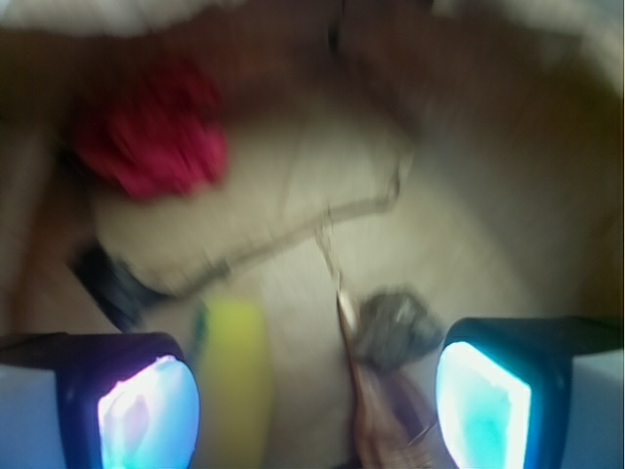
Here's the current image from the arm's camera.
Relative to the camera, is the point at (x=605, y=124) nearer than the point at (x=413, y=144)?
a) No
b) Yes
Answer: b
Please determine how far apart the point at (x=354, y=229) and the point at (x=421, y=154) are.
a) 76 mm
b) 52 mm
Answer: b
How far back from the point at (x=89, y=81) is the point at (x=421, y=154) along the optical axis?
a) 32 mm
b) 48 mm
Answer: b
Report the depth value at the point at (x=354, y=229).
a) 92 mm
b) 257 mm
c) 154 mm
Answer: c
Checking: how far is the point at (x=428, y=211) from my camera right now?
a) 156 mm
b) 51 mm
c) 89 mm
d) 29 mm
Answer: a
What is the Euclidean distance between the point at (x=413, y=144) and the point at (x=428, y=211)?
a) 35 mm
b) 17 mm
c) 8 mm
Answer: a
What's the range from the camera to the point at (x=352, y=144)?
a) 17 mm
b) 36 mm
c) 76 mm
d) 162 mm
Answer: d
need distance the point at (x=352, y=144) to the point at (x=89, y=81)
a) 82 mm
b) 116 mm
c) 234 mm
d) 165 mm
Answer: b
